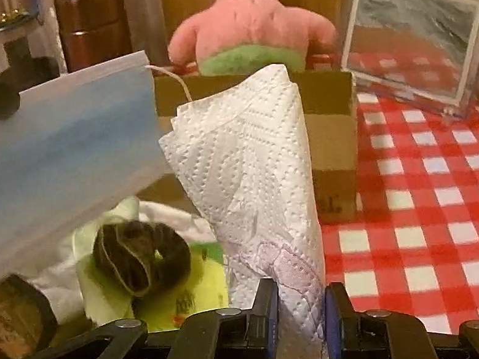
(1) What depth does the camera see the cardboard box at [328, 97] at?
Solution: 23.6 inches
